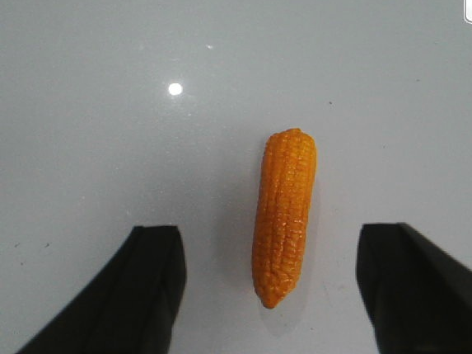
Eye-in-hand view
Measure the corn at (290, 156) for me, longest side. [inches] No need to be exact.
5 in

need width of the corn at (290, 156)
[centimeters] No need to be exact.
4 cm

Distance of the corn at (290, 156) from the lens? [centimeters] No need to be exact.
31 cm

